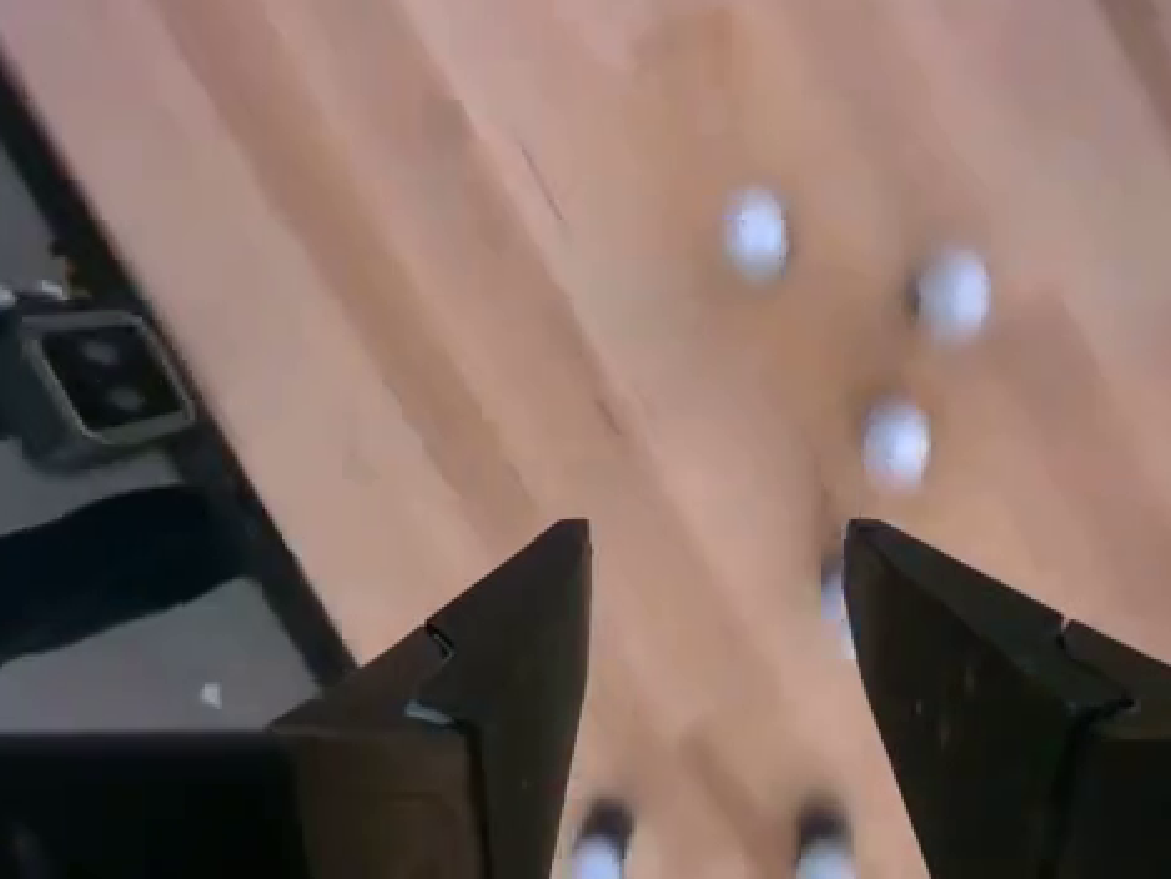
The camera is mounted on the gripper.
(1) What's the actual width across one of the loose bottles, in millimetres? Number only.
Solution: 17
(2) Depth of the loose bottles from the viewer, in millimetres? Number only.
Solution: 215
(3) I need the length of one of the loose bottles. [millimetres] Number only.
Solution: 25
